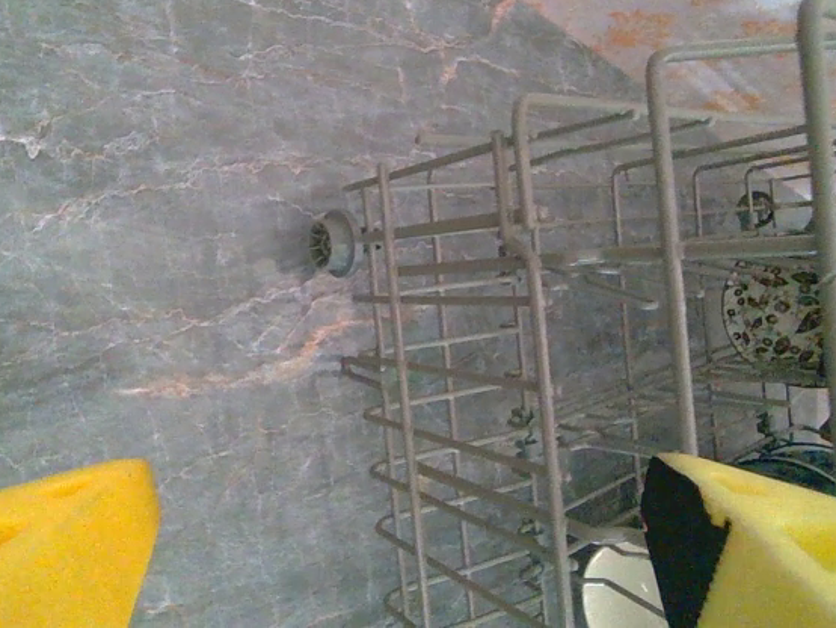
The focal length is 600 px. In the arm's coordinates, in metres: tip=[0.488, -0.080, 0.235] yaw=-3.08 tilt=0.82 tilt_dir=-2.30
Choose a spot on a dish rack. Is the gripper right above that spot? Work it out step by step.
Dish rack: pixel (522, 415)
Spot straight below the gripper: (112, 380)
Gap right in the picture: about 0.261 m
Gap up in the picture: about -0.041 m
Picture right, in the arm's axes = (cos(yaw), sin(yaw)) = (cos(-3.08), sin(-3.08)) = (-0.998, -0.062)
Picture up, in the arm's axes = (-sin(yaw), cos(yaw)) = (0.062, -0.998)
Move = gap right * picture right + gap up * picture up = 0.261 * (-0.998, -0.062) + (-0.041) * (0.062, -0.998) = (-0.263, 0.025) m
Goal = tip + move = (0.488, -0.080) + (-0.263, 0.025) = (0.225, -0.055) m
Length of the move = sqrt((-0.263)^2 + 0.025^2) = 0.264 m
Lined up (within 0.02 m)? 0.264 >= 0.02, so no
